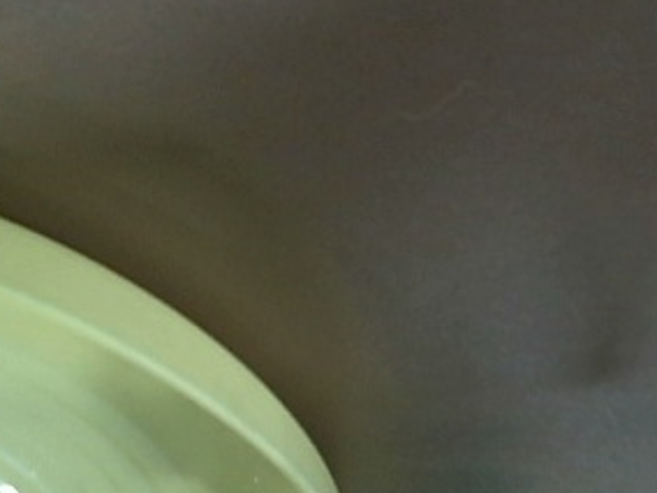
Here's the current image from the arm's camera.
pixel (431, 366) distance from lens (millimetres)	148
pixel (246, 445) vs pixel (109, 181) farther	pixel (246, 445)
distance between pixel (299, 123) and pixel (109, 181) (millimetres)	29
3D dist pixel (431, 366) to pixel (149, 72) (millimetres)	65
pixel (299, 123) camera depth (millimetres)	120
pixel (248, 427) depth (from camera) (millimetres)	130
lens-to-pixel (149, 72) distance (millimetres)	118
